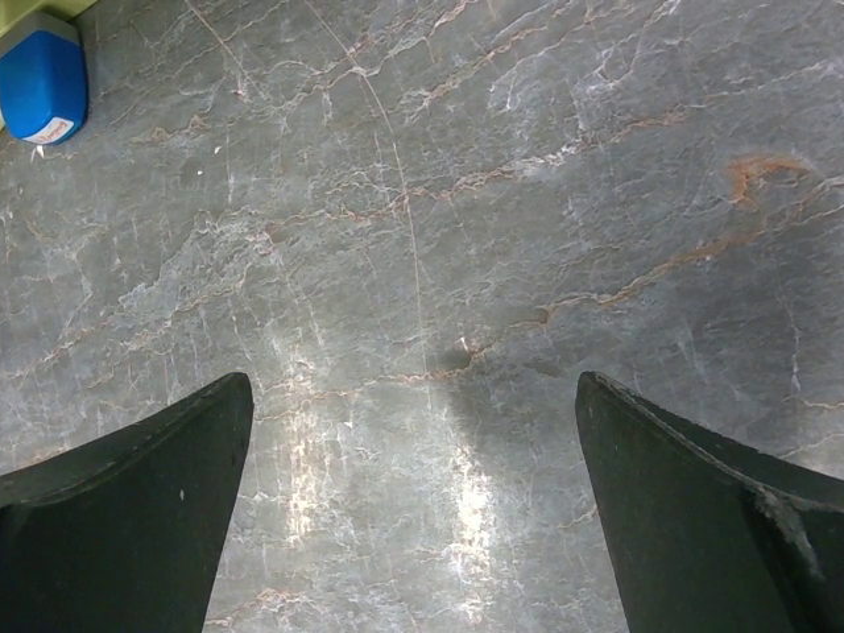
In which lateral direction, left or right, does the blue block sit relative to the gripper?
Left
remaining gripper advance to the blue block, in cm? Round it.
18 centimeters
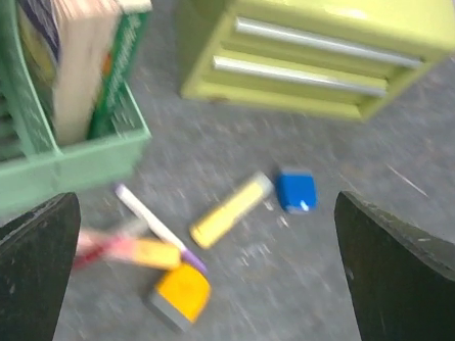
In which lateral direction, left or right, does the small blue block at (296, 190) sit relative to the gripper?
Right
remaining gripper advance to the small orange block at (180, 293), in cm? Round it.
7 centimeters
